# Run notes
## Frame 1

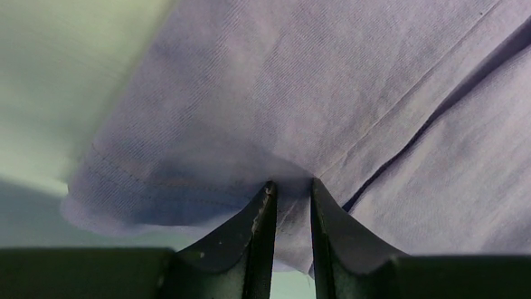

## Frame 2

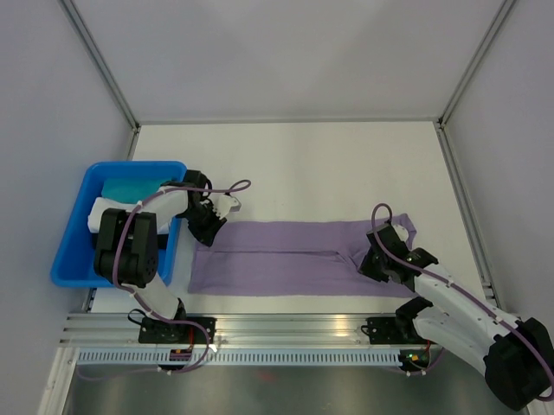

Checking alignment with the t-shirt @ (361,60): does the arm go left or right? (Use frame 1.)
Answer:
The answer is right.
